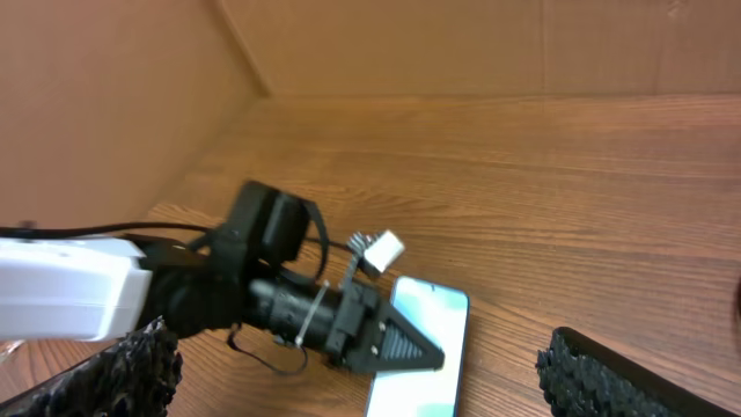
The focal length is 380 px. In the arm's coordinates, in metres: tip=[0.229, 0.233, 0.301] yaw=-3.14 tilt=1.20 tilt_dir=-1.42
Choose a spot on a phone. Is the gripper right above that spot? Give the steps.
Phone: pixel (410, 393)
Going straight down, the gripper lands: below the image
Offset right in the image ≈ -0.056 m
Offset up in the image ≈ 0.060 m
Image right, in the arm's axes = (cos(yaw), sin(yaw)) = (cos(-3.14), sin(-3.14)) = (-1.000, -0.002)
Image up, in the arm's axes = (-sin(yaw), cos(yaw)) = (0.002, -1.000)
Move = offset right * image right + offset up * image up = -0.056 * (-1.000, -0.002) + 0.060 * (0.002, -1.000) = (0.056, -0.060) m
Goal = tip + move = (0.229, 0.233) + (0.056, -0.060) = (0.285, 0.173) m
Distance to move = sqrt(0.056^2 + (-0.060)^2) = 0.082 m
Lined up (within 0.02 m)? 0.082 >= 0.02, so no
